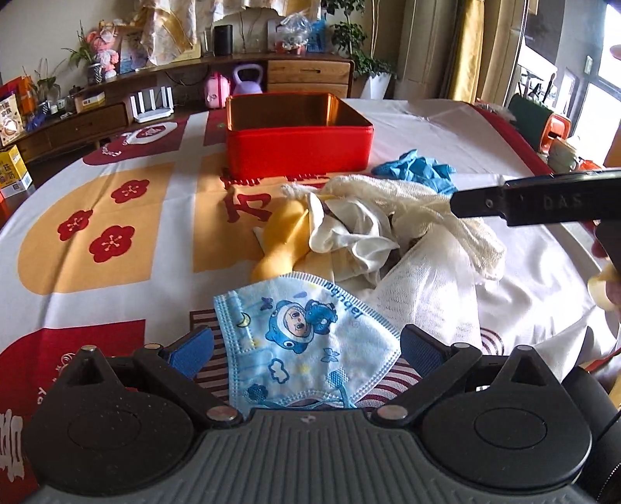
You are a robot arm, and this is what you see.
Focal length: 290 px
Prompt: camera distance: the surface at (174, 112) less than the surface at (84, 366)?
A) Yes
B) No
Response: B

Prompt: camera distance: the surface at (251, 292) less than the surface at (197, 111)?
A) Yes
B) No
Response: A

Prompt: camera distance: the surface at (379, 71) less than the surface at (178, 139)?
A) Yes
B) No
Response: B

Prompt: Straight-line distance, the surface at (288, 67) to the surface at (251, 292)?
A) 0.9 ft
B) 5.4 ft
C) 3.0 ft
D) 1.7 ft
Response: B

